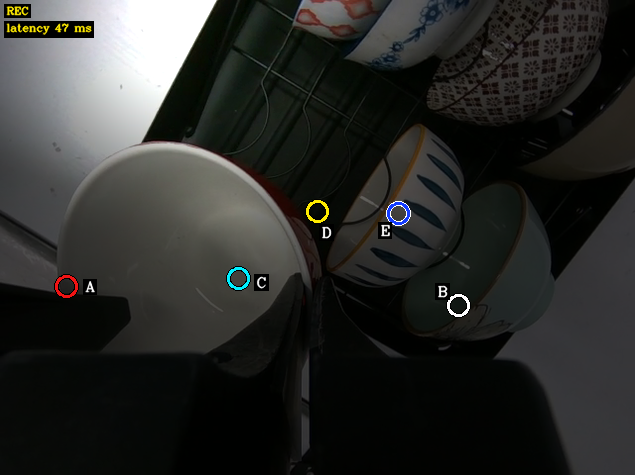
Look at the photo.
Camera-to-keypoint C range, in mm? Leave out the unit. 202
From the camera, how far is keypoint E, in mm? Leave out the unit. 205
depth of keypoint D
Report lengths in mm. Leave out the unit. 332
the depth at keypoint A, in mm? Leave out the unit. 167
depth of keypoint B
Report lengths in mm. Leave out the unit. 269
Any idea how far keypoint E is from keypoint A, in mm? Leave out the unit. 159
